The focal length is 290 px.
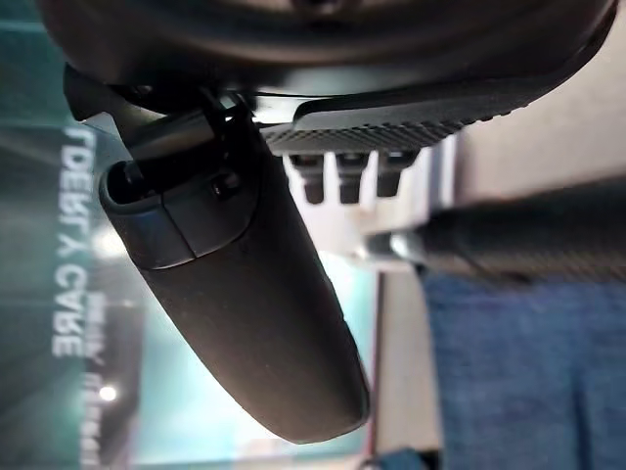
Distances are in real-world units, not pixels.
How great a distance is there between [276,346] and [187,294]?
0.024 meters

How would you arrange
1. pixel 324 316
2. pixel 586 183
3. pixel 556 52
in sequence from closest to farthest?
1. pixel 556 52
2. pixel 324 316
3. pixel 586 183

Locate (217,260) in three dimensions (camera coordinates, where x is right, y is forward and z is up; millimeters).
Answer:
(-19, 60, -3)

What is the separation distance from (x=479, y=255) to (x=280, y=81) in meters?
0.128

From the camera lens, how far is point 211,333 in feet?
0.227

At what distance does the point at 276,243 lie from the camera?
6.3cm

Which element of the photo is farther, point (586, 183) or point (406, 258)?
point (406, 258)

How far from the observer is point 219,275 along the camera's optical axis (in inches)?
2.43

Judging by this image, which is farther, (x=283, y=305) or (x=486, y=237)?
(x=486, y=237)

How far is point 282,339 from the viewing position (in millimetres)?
71

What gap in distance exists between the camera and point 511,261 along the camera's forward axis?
129 millimetres

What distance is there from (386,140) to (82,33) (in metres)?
0.066

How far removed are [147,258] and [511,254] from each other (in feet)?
0.453

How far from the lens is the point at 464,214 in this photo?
150 millimetres

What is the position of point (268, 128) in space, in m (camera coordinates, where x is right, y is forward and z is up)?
(-0.010, 0.071, 0.028)

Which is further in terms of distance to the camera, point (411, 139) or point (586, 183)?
point (586, 183)

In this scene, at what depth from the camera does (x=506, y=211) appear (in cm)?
13.2

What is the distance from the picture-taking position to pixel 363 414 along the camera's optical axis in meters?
0.090

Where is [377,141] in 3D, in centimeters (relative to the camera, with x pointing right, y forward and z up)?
(1.8, 8.2, 2.9)

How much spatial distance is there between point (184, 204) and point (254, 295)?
2.4 cm

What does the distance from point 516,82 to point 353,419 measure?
92 mm

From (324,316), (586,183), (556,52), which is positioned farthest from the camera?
(586,183)

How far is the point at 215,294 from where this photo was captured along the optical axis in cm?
6.4
